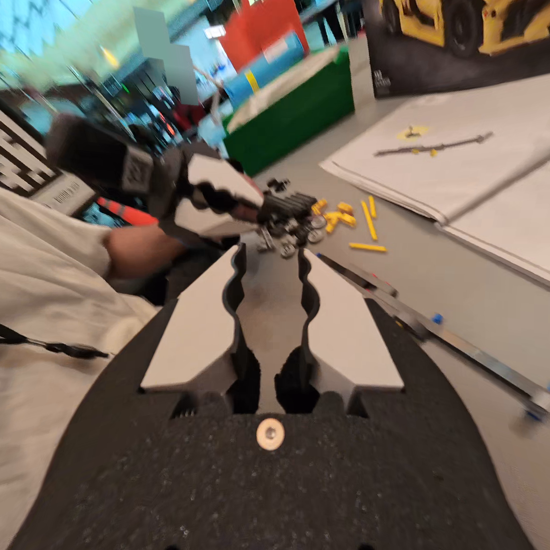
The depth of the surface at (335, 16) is 47 inches.
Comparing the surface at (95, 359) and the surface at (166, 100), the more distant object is the surface at (166, 100).
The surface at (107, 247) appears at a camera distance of 16 inches.
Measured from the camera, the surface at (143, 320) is 14 inches away.
